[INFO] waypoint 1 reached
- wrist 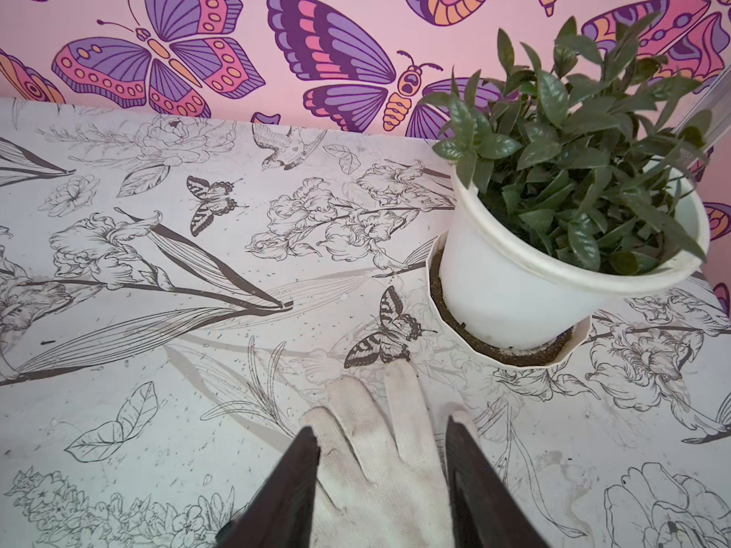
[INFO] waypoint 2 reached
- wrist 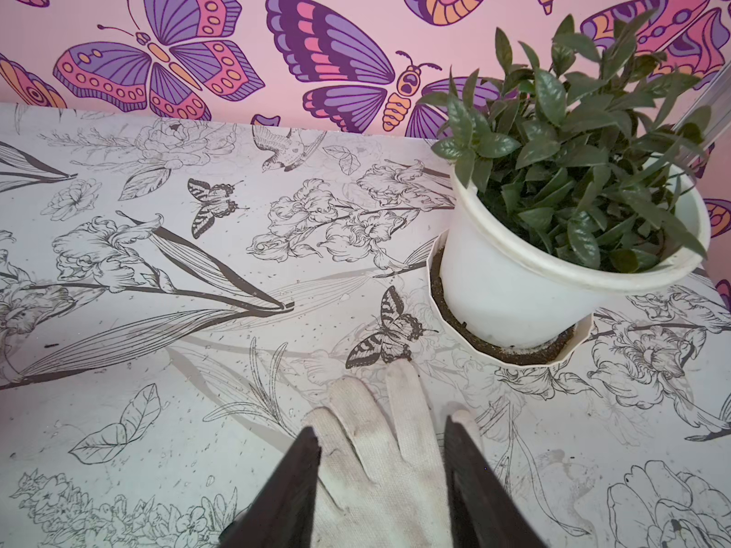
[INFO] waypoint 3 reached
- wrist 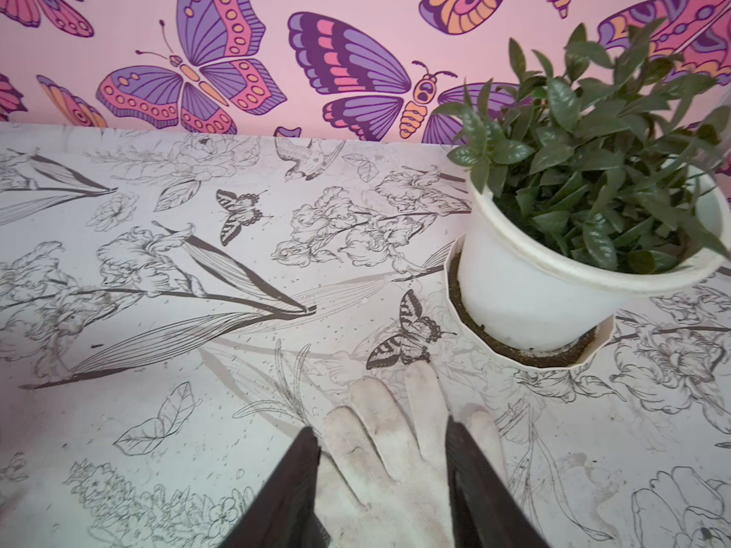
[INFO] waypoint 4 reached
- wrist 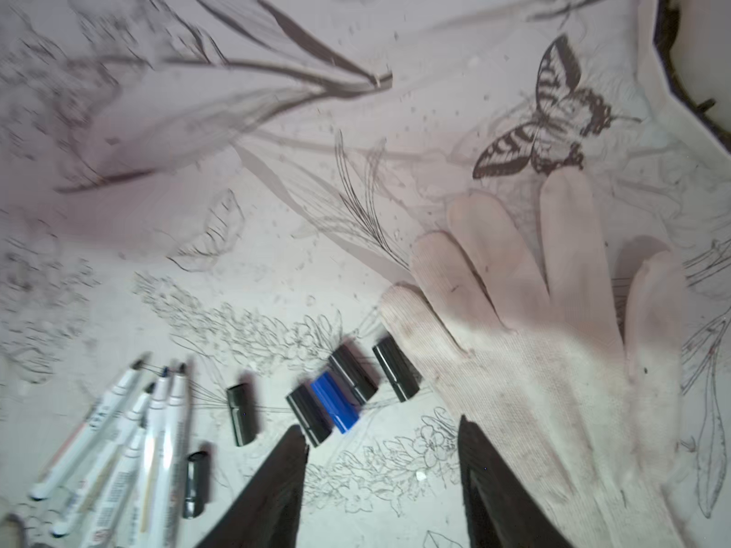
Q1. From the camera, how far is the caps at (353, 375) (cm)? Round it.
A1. roughly 19 centimeters

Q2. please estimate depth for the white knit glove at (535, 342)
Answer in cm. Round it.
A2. roughly 17 centimeters

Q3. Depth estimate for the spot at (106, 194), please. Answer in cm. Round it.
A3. roughly 24 centimeters

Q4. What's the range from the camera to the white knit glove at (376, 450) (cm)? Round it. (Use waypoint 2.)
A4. roughly 24 centimeters

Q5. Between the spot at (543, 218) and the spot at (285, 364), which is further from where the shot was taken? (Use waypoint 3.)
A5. the spot at (285, 364)

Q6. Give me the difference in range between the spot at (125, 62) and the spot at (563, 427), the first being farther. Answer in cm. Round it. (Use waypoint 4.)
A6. roughly 8 centimeters

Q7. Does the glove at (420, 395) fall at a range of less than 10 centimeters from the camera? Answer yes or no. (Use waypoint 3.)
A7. no

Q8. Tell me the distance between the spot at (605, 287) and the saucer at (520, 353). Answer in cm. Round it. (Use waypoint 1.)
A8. roughly 14 centimeters

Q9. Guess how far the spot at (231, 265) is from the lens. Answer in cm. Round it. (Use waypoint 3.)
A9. roughly 36 centimeters

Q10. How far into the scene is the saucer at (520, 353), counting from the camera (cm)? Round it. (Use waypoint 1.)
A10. roughly 28 centimeters

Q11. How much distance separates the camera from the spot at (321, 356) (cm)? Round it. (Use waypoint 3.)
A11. roughly 30 centimeters

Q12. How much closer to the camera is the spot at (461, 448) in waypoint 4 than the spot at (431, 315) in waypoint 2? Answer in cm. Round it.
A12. 21 centimeters

